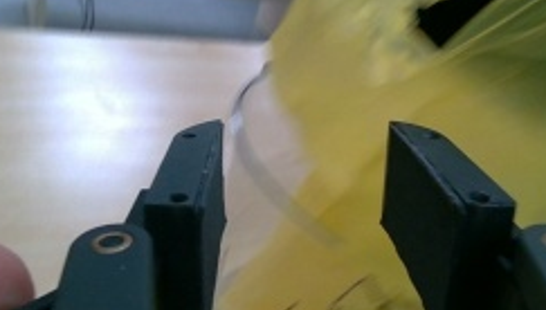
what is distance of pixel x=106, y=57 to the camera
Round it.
around 21in
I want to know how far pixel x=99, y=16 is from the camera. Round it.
around 78in
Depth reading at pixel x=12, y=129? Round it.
around 16in
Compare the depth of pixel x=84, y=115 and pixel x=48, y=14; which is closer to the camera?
pixel x=84, y=115
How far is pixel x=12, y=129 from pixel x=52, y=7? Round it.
around 60in
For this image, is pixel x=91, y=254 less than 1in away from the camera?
no
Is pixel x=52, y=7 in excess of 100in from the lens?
no
